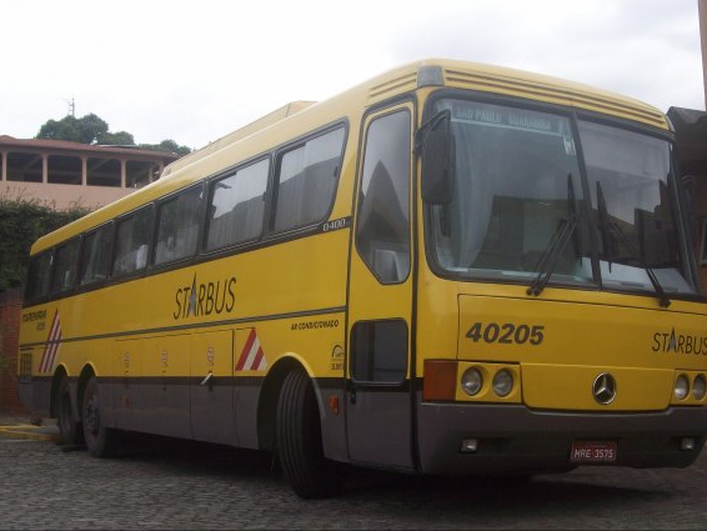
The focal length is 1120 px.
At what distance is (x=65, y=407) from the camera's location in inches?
613

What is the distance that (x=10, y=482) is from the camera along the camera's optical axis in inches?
424

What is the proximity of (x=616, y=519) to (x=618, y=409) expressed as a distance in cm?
74

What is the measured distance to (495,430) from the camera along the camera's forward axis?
7.25m

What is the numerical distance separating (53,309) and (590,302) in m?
10.7

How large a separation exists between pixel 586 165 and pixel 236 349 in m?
3.67

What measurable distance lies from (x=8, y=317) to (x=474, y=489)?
18.8 m

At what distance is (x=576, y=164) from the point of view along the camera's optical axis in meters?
8.06

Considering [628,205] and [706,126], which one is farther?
[706,126]

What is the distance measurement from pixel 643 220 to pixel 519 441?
2065 mm

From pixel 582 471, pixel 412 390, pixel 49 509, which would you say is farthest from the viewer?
pixel 582 471

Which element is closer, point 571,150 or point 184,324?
point 571,150

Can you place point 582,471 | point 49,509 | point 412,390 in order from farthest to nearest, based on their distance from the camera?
point 582,471 > point 49,509 > point 412,390

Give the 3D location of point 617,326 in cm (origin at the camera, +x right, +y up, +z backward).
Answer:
(184, -43, -779)

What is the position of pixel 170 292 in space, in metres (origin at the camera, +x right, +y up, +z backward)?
(-1.92, -0.29, -11.80)

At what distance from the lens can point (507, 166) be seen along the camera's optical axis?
25.5 ft

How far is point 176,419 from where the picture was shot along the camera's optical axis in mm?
11441

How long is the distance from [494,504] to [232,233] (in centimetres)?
361

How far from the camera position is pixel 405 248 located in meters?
7.69

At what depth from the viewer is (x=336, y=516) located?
8.19 m

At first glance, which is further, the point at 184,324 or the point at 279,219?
the point at 184,324

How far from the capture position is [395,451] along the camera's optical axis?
7.53 metres

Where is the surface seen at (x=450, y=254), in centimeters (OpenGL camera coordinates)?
(64, 7, -744)
